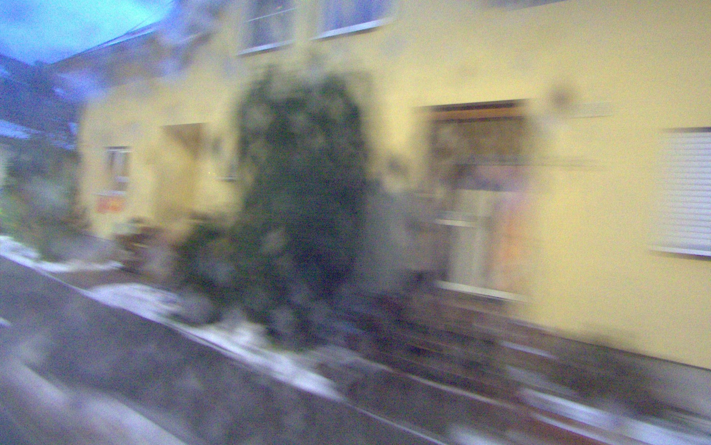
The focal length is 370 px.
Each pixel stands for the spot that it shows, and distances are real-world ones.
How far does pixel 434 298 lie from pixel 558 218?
2.15 meters

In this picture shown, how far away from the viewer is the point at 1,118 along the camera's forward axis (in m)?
14.9

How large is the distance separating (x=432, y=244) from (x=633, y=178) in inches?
105

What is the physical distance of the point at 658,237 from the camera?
359 cm

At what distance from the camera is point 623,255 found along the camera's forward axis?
3.69 meters

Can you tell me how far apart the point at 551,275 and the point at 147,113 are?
28.2 feet

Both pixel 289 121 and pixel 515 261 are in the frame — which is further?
pixel 515 261

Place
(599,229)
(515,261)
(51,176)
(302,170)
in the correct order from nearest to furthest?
(302,170) < (599,229) < (515,261) < (51,176)

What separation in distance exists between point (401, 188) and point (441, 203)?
1135 millimetres

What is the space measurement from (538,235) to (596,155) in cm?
98

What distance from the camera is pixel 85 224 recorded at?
361 inches

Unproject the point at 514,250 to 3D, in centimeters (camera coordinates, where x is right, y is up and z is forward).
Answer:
(232, -26, 541)

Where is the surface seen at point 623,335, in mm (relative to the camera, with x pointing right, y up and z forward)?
(2652, -988, 3632)

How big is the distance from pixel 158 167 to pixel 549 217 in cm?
758

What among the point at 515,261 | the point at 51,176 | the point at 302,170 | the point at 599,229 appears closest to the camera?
the point at 302,170

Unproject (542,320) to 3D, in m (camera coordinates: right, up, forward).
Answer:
(2.03, -0.93, 4.00)

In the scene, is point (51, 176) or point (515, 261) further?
point (51, 176)

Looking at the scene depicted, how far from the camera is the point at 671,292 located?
351 cm

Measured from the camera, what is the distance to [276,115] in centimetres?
356

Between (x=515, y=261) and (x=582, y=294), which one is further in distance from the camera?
(x=515, y=261)

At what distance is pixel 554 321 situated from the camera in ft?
13.0

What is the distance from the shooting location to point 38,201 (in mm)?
8188

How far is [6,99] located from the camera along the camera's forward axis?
15892mm
